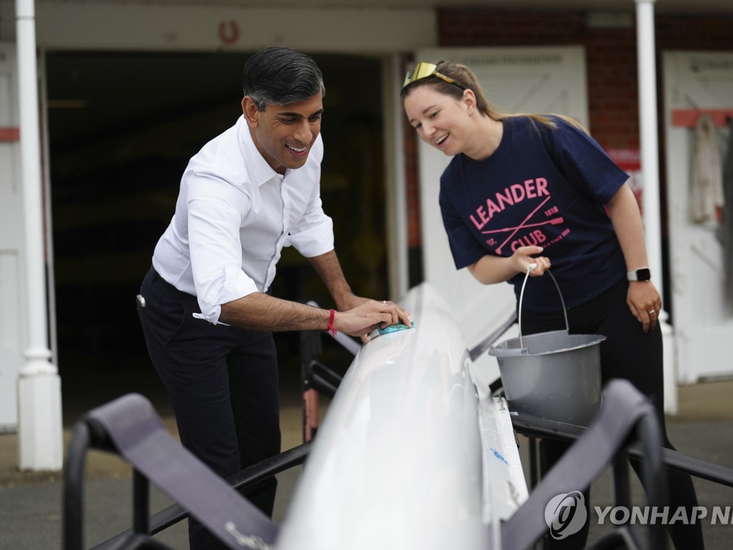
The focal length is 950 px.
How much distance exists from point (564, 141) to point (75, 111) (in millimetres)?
11195

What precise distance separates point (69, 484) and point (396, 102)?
6314mm

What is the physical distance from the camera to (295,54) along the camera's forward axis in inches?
97.3

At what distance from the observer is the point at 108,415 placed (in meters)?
1.52

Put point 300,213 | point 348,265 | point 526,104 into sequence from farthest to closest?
point 348,265 → point 526,104 → point 300,213

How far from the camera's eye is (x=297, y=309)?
8.19 ft

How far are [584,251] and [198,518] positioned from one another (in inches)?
69.0

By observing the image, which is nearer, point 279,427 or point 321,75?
point 321,75

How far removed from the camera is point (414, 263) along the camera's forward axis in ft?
24.6

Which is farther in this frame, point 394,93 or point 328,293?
point 328,293

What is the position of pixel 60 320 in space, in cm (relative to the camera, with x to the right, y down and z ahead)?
(-417, 62, 1301)

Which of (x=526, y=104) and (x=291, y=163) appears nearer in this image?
(x=291, y=163)

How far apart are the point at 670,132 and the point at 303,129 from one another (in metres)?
5.85

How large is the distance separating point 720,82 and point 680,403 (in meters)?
2.76

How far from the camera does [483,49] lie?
726 centimetres

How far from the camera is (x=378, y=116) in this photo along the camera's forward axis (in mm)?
10319

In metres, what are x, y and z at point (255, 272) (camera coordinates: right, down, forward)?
(-0.33, -0.01, 2.80)

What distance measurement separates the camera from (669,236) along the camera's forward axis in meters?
7.85

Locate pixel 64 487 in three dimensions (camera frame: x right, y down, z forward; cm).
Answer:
(-46, 32, 145)

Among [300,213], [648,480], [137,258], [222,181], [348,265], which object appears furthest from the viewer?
[137,258]

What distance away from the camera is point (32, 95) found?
17.7 ft

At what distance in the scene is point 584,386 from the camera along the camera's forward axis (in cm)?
255

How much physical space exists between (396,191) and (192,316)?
4.91m
